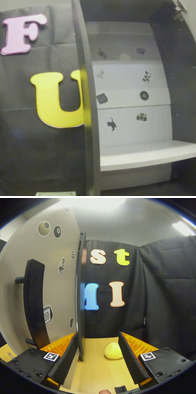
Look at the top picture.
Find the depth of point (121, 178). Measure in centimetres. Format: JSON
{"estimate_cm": 65.7}
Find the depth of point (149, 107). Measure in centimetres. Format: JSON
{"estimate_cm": 74.5}
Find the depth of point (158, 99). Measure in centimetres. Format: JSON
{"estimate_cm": 75.6}
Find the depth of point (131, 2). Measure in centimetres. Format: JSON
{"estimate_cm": 60.6}
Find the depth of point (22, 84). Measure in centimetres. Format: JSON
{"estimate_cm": 85.5}
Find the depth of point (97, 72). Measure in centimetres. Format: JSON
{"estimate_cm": 75.4}
